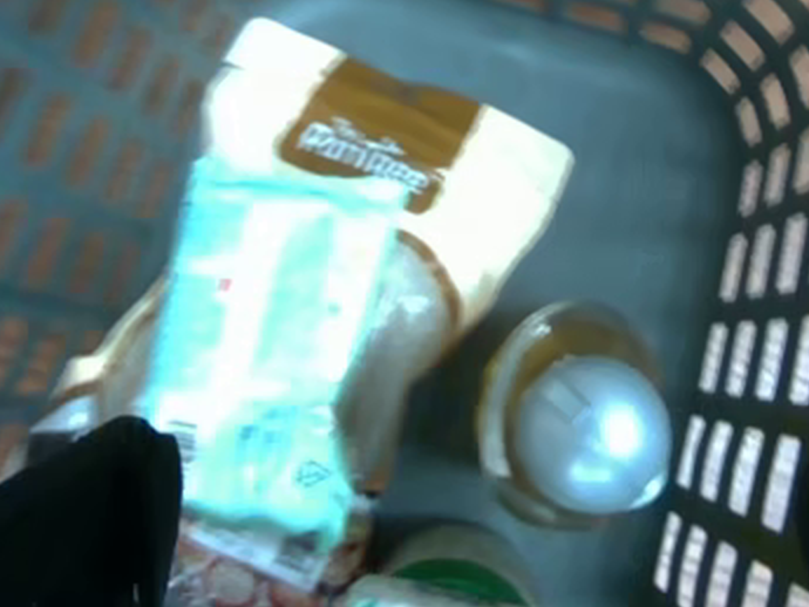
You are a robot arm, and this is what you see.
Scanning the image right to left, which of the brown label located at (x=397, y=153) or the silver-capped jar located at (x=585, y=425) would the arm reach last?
The brown label
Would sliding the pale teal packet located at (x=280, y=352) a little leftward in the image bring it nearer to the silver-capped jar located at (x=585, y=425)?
No
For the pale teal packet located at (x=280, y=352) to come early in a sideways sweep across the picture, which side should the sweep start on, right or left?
Left
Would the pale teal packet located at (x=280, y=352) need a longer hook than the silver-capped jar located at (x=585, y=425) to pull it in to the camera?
Yes
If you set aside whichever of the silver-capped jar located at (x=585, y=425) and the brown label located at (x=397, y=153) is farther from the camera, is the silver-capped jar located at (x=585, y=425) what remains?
Yes
